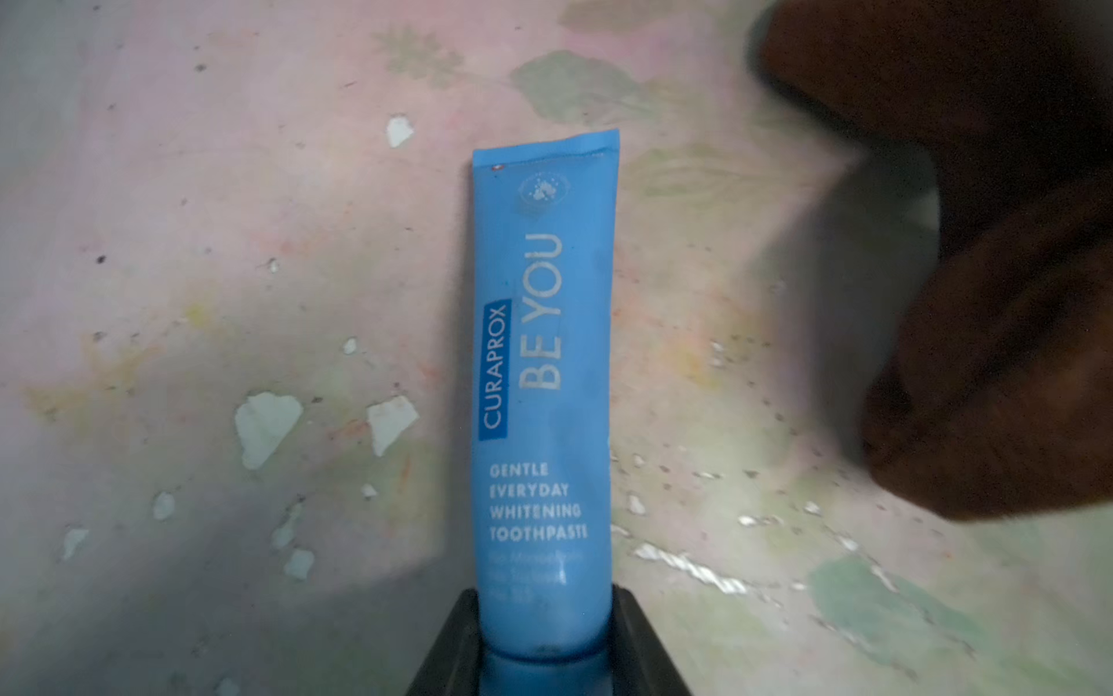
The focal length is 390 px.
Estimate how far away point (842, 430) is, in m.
0.116
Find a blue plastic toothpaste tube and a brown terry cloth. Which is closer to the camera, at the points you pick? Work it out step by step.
Blue plastic toothpaste tube: pixel (546, 187), depth ≈ 10.4 cm
Brown terry cloth: pixel (987, 421), depth ≈ 7.9 cm
Comparison: 7.9 < 10.4
Closer to the camera: brown terry cloth
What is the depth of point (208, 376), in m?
0.112
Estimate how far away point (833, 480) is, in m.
0.112
